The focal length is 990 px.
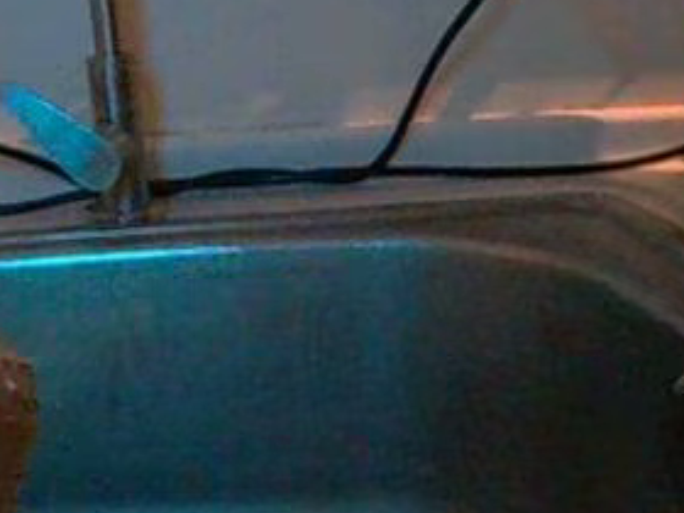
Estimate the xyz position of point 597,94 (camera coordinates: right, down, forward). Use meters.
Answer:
(0.152, -0.097, 0.597)

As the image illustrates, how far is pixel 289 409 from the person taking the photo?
0.507m

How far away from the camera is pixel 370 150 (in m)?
0.582

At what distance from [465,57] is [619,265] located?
7.44 inches

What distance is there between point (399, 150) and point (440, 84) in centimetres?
4.6

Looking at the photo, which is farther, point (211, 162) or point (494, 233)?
point (211, 162)

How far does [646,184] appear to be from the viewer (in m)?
0.559

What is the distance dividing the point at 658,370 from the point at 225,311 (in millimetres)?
214

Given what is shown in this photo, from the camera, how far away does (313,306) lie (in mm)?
497

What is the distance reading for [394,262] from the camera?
493 millimetres

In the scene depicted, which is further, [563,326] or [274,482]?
[274,482]

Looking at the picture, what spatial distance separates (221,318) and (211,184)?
0.350ft

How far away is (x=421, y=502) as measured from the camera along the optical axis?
19.96 inches

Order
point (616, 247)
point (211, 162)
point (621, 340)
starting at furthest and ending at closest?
1. point (211, 162)
2. point (616, 247)
3. point (621, 340)

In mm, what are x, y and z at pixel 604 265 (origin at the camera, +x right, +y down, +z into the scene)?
(117, 4, 446)

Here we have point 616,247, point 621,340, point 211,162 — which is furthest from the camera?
point 211,162

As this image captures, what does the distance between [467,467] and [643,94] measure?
0.258 m

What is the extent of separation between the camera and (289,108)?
579 millimetres

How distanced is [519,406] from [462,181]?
15.7 cm

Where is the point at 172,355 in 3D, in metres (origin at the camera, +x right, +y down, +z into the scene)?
(-0.088, 0.051, 0.498)

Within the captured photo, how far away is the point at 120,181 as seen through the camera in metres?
0.510

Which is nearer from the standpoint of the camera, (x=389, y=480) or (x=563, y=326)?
(x=563, y=326)

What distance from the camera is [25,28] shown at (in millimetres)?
536
